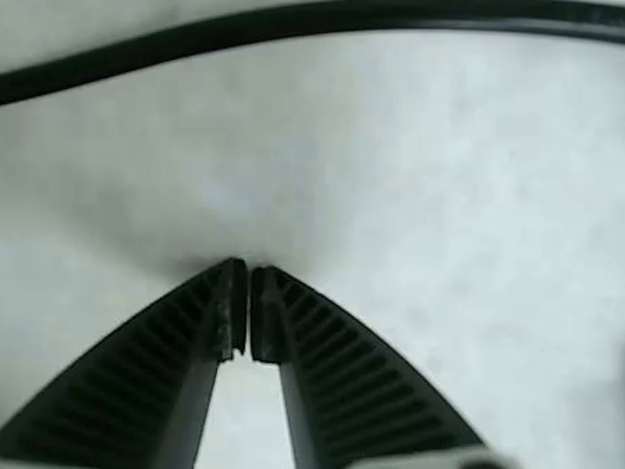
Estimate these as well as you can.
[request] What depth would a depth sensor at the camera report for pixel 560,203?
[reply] Approximately 115 millimeters.
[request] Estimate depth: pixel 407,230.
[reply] Approximately 117 millimeters.
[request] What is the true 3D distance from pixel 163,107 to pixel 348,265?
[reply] Approximately 45 millimeters.
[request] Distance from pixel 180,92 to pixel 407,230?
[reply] Approximately 47 millimeters.
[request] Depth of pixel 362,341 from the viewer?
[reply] Approximately 102 millimeters.
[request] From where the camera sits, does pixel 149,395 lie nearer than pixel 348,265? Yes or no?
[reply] Yes.
